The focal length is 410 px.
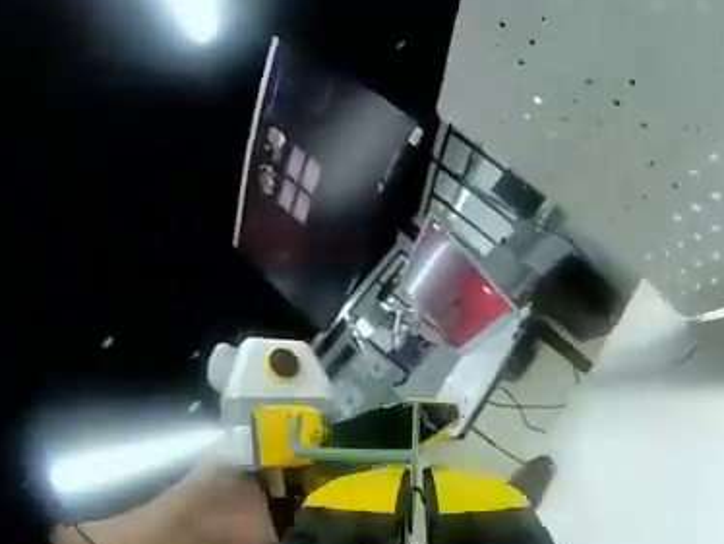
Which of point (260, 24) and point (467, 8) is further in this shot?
point (260, 24)

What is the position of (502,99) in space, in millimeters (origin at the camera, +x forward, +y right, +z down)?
(328, 122, -155)

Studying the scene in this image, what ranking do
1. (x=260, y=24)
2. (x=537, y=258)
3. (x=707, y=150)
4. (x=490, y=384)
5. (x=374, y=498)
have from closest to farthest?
(x=374, y=498)
(x=707, y=150)
(x=490, y=384)
(x=260, y=24)
(x=537, y=258)

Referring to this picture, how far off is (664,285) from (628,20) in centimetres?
28.5

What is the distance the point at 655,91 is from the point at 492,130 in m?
0.184

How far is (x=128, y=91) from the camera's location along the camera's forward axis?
1.841 m

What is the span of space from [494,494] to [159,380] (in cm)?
504.3

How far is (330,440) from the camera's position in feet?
0.736

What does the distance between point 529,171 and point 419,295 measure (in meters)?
0.618

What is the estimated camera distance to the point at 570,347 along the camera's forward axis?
0.804 m

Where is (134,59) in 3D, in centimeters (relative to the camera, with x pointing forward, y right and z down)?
(170.8, -123.6, -110.5)

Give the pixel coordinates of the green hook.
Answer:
[361,453]

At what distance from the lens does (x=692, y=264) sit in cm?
28.7

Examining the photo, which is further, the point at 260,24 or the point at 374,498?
the point at 260,24

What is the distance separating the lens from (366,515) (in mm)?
76

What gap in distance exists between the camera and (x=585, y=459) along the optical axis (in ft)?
1.231

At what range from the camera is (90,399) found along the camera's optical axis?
3.319m

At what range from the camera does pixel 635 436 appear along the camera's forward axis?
0.318 meters
